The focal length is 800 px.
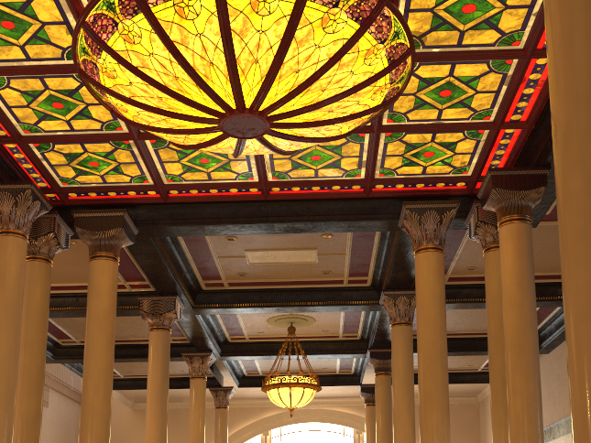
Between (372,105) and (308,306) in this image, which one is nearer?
(372,105)

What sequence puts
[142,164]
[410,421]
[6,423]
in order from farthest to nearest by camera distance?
[410,421] > [142,164] > [6,423]

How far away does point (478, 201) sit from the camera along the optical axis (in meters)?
9.58

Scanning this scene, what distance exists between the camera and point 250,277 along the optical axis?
13.1 metres

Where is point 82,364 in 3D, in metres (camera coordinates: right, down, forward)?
(-5.09, 3.42, 18.89)

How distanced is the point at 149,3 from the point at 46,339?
470cm

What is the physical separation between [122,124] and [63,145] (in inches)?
33.6

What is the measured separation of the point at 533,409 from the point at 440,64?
352 cm

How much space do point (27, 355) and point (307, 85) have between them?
189 inches

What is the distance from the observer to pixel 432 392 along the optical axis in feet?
29.2

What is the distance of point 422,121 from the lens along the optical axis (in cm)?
849

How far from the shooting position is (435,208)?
31.5 feet

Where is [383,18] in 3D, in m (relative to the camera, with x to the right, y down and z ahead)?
(0.67, -1.56, 6.71)

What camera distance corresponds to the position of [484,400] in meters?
23.9

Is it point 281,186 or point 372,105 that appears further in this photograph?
point 281,186

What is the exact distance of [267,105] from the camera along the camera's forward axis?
708 centimetres

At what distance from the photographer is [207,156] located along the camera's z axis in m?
9.16

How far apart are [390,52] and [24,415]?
5.64 m

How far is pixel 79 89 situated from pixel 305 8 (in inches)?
102

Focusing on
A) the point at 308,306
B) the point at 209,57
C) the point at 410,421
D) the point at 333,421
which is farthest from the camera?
the point at 333,421

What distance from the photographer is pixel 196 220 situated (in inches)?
403

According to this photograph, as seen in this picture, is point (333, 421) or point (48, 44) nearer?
point (48, 44)

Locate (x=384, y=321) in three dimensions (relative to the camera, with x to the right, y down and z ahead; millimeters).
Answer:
(1667, 1838, 14619)
